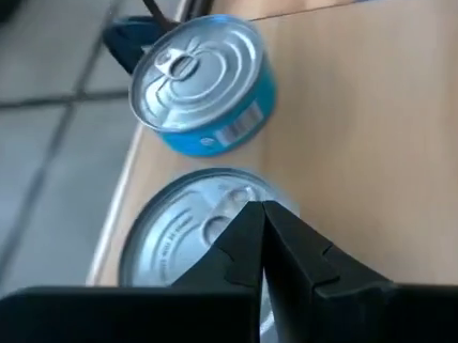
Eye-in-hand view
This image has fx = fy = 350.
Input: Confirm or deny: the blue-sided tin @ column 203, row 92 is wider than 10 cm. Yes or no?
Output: No.
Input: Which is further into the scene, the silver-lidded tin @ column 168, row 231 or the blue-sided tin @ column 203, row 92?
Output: The blue-sided tin.
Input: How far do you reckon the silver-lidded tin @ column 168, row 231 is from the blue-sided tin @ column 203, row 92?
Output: 7.6 cm.
